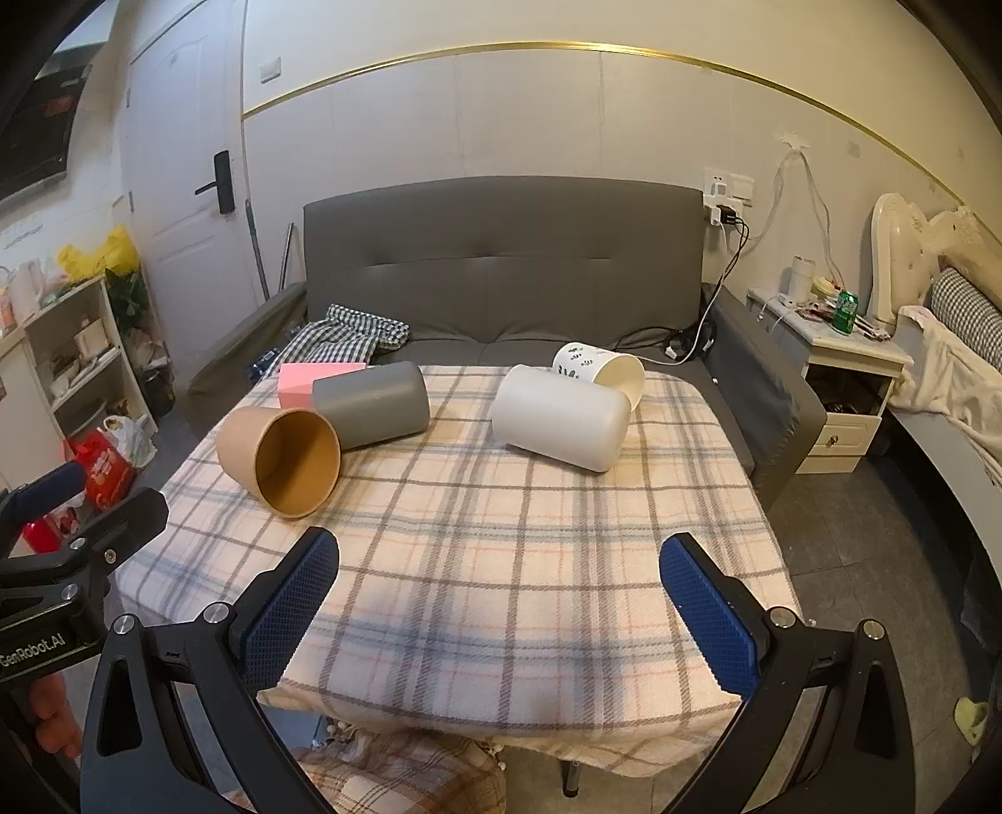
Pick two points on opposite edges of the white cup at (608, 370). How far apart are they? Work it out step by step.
Actual size: about 9.5 cm
Opposite edges: (562, 348), (643, 388)
Apparent size = sqrt((643 - 562)^2 + (388 - 348)^2) = 90 px
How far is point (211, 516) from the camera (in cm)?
27.3
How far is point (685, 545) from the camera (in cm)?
9.3
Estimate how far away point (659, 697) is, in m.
0.161
